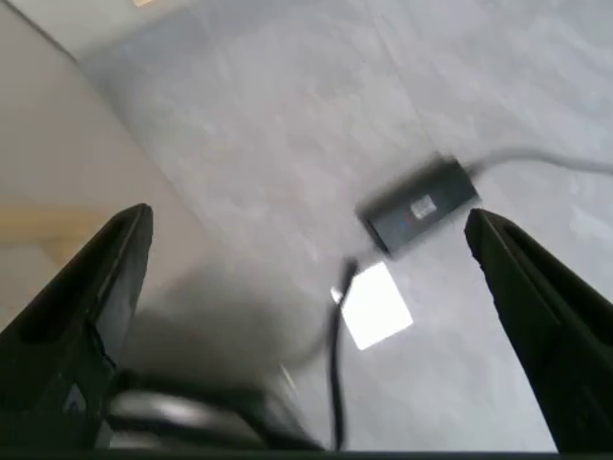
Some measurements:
What's the depth of the spot at 188,21 in this frame? Roughly is fine. Answer: about 74 centimeters
Quick check: how far is the spot at 359,438 from the spot at 549,127? Roughly is fine. Answer: about 73 centimeters
distance from camera to the spot at 266,170? Roughly is fine. Answer: about 78 centimeters
is the camera less than 40 centimeters away from the spot at 372,260
(Y/N) Answer: N
What distance is the spot at 236,120 from the camera at? Roughly is fine. Answer: about 77 centimeters
The spot at 484,175 — depth? Roughly is fine. Answer: about 84 centimeters
